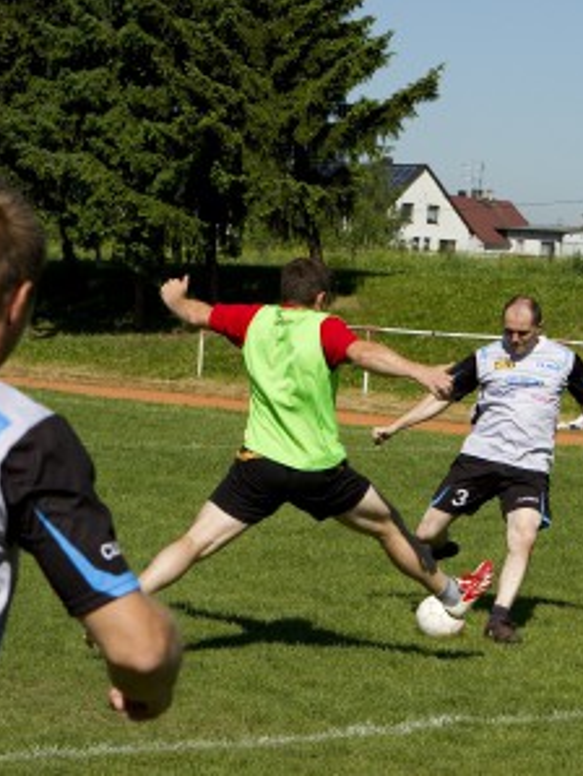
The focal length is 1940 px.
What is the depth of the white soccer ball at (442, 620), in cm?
1104.7
